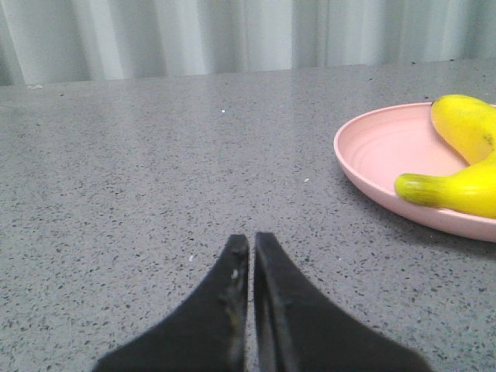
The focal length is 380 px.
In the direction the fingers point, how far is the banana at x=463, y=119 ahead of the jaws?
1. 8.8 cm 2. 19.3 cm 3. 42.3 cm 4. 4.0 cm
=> 2.
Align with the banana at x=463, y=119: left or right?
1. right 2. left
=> 1.
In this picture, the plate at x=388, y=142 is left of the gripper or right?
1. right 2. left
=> 1.
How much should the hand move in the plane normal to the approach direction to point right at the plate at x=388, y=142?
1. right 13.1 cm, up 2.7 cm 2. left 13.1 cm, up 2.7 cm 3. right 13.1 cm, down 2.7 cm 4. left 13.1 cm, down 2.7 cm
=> 3.
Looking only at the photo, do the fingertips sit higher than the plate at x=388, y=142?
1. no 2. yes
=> 1.
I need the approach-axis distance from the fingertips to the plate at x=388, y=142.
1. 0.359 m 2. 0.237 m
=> 2.
